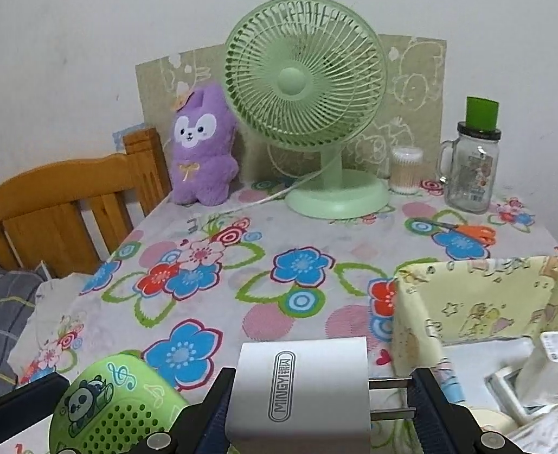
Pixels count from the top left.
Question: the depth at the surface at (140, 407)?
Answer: It's 0.110 meters away.

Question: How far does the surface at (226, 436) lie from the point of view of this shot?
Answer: 0.087 meters, roughly.

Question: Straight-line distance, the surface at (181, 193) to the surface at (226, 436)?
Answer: Around 0.550 meters.

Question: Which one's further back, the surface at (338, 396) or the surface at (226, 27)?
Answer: Looks like the surface at (226, 27).

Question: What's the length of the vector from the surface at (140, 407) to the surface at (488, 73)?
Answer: It comes to 0.680 meters.

